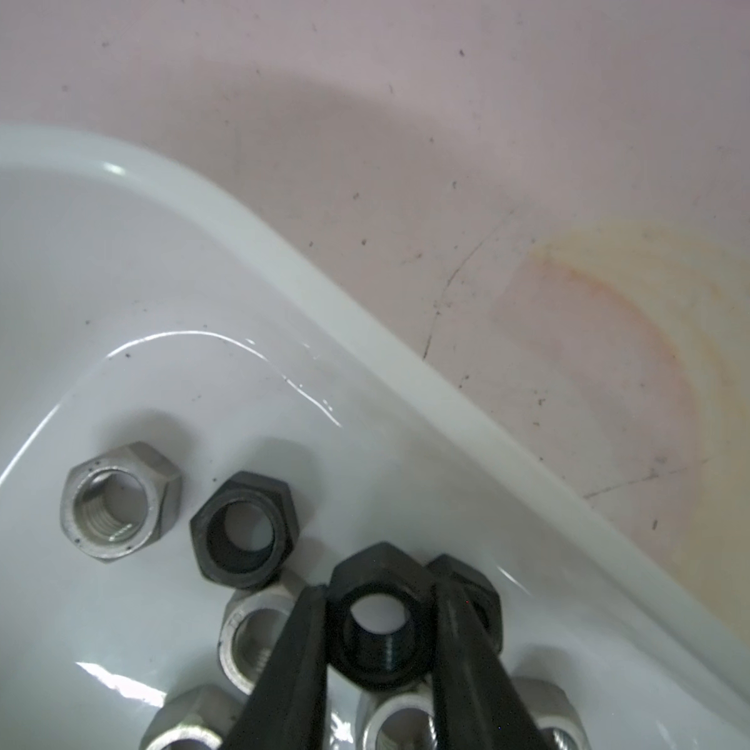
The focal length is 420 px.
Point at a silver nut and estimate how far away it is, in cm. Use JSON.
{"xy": [120, 501], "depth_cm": 10.9}
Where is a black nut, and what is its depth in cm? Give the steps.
Position in the image: (241, 569)
Edge pixels: (194, 516), (294, 544)
Span in the image = sqrt((294 - 194)^2 + (544 - 516)^2) = 104 px
True span ≈ 2.5 cm
Distance = focal length * true span / span in the image = 420 * 2.5 / 104 = 10.1 cm
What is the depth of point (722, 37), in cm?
13.7
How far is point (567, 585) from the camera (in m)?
0.118
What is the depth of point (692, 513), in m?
0.125
